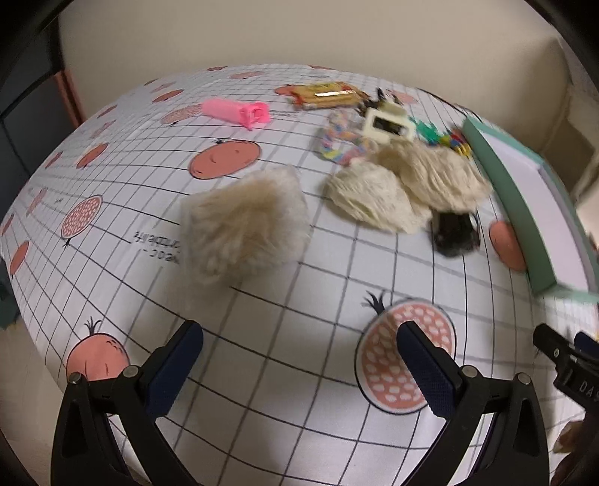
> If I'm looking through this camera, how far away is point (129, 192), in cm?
19.3 cm
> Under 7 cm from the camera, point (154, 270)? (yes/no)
no
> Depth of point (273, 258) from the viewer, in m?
0.150 m
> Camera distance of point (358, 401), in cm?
10.6 cm
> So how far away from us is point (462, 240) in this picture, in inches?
5.5 in
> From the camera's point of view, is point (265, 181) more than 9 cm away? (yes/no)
yes
